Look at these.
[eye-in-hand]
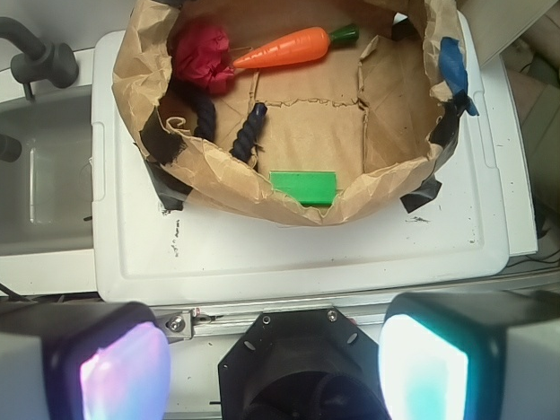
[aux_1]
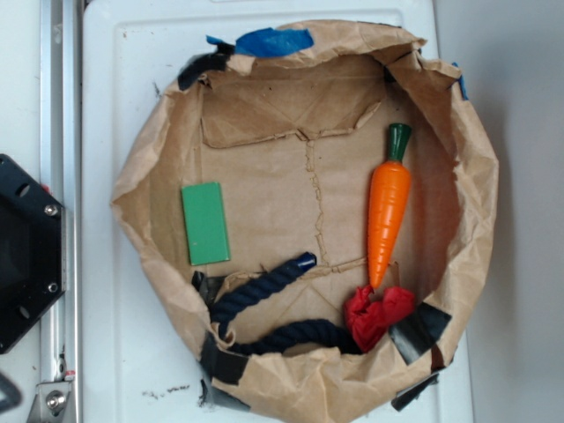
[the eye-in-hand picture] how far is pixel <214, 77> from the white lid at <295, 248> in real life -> around 178 mm
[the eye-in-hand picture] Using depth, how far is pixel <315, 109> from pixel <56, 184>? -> around 333 mm
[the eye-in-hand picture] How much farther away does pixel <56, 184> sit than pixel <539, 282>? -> around 47 mm
